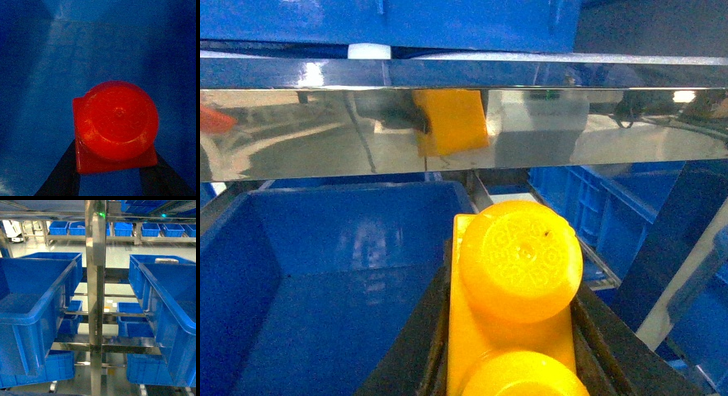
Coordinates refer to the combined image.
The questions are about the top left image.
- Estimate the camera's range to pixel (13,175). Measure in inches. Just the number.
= 8.9
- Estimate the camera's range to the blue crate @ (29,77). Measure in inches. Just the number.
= 11.7
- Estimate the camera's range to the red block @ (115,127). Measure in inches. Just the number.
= 2.7
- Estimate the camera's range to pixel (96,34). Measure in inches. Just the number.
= 13.8
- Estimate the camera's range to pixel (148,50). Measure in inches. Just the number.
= 13.2
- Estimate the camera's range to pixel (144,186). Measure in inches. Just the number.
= 3.4
